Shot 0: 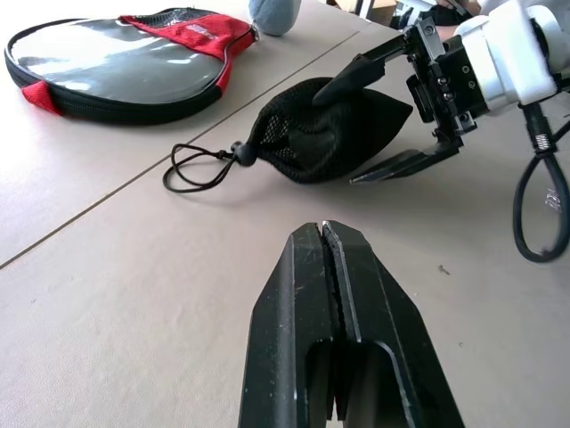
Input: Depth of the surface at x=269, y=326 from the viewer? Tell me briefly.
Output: Maybe 0.061 m.
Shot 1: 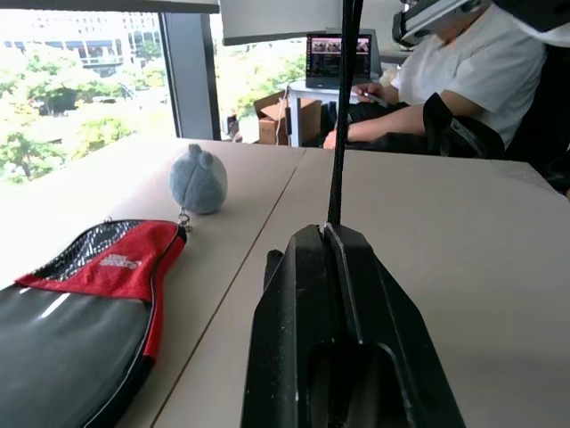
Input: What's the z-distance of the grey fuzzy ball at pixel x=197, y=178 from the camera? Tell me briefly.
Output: The depth is 0.384 m.
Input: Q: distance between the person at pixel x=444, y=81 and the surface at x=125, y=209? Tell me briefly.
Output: Around 0.818 m.
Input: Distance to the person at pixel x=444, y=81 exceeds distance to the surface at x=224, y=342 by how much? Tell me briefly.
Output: It's 0.610 m farther away.
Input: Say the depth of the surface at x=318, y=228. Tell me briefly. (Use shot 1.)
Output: It's about 0.093 m away.
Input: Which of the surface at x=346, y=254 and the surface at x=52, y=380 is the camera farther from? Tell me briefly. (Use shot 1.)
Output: That would be the surface at x=52, y=380.
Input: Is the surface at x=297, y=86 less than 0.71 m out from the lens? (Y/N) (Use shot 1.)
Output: N
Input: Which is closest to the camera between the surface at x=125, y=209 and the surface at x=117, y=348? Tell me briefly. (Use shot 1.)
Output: The surface at x=117, y=348, it seems.
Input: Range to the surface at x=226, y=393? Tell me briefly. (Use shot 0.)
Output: 0.149 m.
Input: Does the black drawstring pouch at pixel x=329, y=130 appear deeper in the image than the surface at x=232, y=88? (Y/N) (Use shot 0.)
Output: N
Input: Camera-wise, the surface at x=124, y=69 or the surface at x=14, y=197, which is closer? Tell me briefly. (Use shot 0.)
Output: Should be the surface at x=14, y=197.
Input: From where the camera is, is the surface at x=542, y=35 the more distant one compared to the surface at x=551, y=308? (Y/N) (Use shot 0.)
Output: N
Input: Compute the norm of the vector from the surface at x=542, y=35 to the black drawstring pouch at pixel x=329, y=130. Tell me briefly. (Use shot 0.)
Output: About 0.122 m apart.
